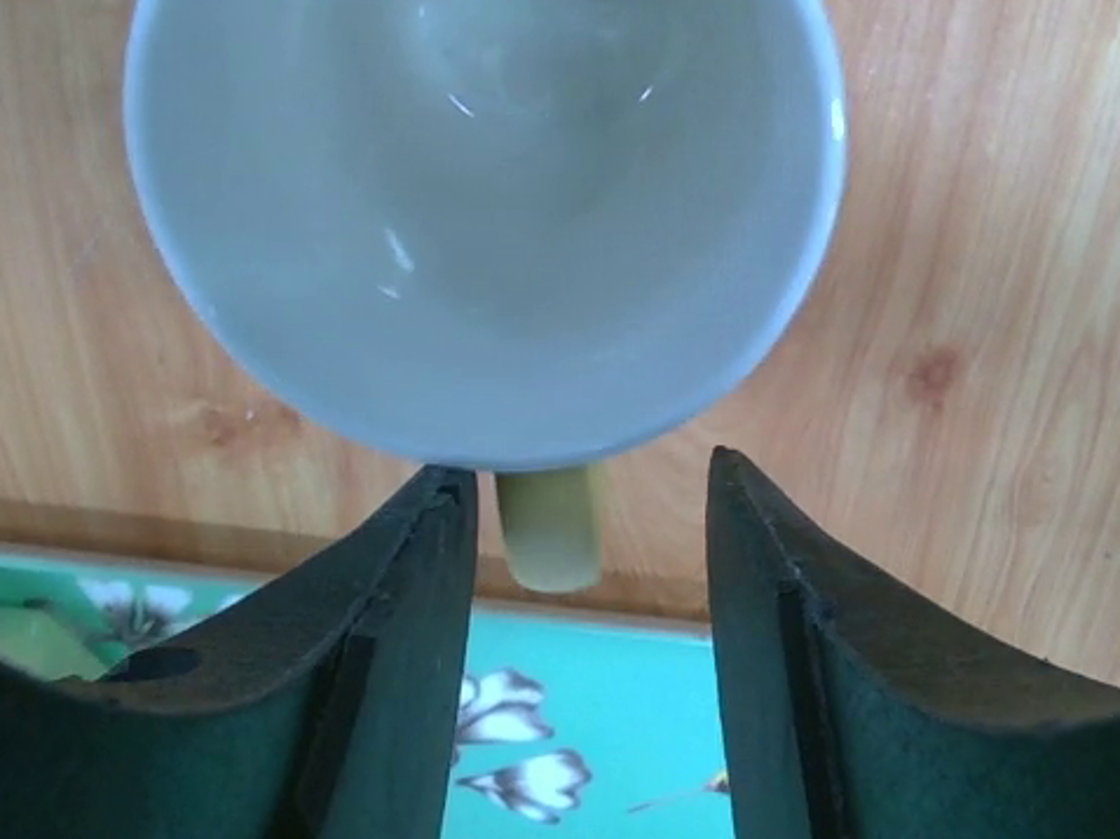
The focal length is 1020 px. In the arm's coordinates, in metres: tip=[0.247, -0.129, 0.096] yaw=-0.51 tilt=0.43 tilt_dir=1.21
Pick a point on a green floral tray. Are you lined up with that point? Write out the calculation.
Green floral tray: pixel (586, 805)
Going straight down, the gripper lands at: (619, 253)
Error right in the image ≈ -0.005 m
Error up in the image ≈ -0.180 m
Image right, in the arm's axes = (cos(yaw), sin(yaw)) = (cos(-0.51), sin(-0.51)) = (0.873, -0.488)
Image up, in the arm's axes = (-sin(yaw), cos(yaw)) = (0.488, 0.873)
Move = error right * image right + error up * image up = -0.005 * (0.873, -0.488) + (-0.180) * (0.488, 0.873) = (-0.092, -0.155) m
Goal = tip + move = (0.247, -0.129) + (-0.092, -0.155) = (0.155, -0.284) m
Distance to move = sqrt((-0.092)^2 + (-0.155)^2) = 0.180 m
Lined up (within 0.02 m)? 0.180 >= 0.02, so no
